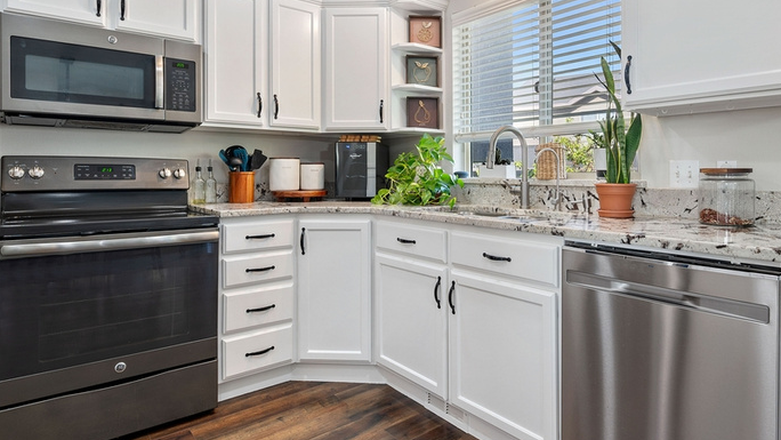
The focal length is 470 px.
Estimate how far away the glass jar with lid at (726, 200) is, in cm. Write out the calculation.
Edges: (726, 167), (726, 226)
Physical span ~ 22.7 cm
Span in pixels = 226 - 167 = 59 px
Depth = focal length * physical span / span in pixels = 470 * 22.7 / 59 = 180.8 cm
